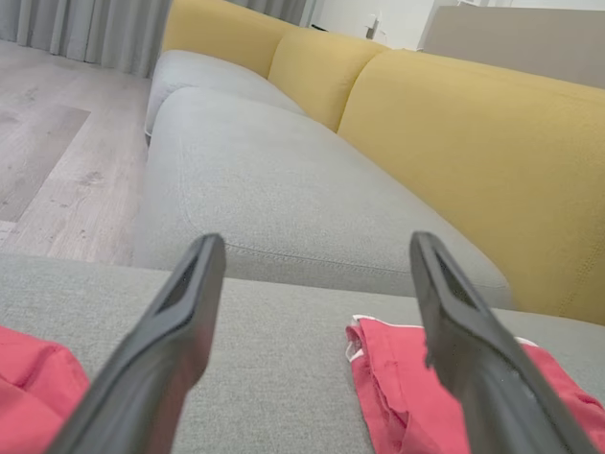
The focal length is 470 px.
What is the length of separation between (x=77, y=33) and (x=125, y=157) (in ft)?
6.422

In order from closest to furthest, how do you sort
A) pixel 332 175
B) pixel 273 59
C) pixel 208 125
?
pixel 332 175 → pixel 208 125 → pixel 273 59

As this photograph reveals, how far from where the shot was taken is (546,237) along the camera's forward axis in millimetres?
770

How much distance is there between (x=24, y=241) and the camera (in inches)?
40.59

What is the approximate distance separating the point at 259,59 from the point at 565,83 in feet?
6.612

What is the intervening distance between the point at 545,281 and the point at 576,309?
0.062 meters

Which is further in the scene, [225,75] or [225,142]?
[225,75]

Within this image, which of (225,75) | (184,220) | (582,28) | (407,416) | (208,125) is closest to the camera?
(407,416)

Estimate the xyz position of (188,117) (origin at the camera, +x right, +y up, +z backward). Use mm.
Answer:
(-264, 255, -1090)

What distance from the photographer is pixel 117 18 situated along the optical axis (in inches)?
123.65

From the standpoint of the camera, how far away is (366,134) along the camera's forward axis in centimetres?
144.9

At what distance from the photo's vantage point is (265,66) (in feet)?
8.698

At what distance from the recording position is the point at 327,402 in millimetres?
289

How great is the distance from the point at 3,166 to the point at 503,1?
6.144 ft

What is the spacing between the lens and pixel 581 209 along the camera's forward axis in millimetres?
724

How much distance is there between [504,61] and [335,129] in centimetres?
61.1

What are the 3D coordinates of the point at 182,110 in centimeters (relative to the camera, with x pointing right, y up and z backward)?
(-29.5, 28.8, -116.0)

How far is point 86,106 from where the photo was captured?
7.126 ft

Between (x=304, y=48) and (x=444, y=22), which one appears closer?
(x=444, y=22)

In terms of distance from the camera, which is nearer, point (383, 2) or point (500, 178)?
point (500, 178)

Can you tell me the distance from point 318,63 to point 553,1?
89.2 cm

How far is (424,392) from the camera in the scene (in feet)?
0.887

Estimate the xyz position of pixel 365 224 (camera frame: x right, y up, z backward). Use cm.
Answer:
(9.6, 0.4, -70.8)
